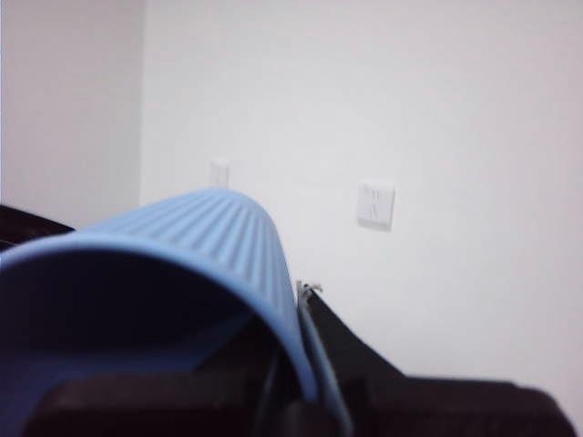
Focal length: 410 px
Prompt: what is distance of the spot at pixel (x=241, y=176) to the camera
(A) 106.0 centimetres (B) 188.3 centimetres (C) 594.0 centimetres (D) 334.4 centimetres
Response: A

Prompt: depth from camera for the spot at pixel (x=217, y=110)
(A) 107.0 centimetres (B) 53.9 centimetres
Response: A

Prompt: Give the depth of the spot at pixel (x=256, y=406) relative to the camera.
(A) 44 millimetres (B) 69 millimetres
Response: B

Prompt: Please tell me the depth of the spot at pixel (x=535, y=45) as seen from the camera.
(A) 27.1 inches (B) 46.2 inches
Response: A

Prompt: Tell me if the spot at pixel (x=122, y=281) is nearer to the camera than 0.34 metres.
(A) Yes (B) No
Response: A

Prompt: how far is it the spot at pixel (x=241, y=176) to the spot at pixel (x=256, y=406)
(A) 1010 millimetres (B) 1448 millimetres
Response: A

